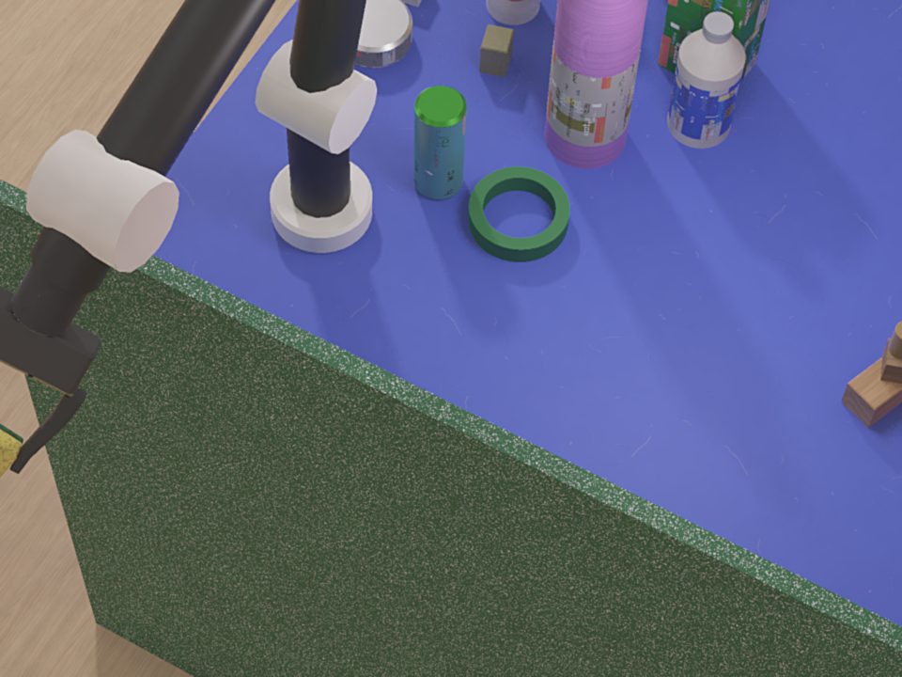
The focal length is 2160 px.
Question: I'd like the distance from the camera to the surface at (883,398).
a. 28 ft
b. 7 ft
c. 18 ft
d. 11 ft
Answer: b. 7 ft

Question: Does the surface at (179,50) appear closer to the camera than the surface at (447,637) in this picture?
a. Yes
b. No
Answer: a. Yes

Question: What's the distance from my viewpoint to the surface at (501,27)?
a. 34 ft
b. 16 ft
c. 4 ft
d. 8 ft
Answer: d. 8 ft

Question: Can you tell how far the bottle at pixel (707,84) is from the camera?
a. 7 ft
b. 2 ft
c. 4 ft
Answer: a. 7 ft

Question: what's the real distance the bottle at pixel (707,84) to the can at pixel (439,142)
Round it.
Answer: 1 ft

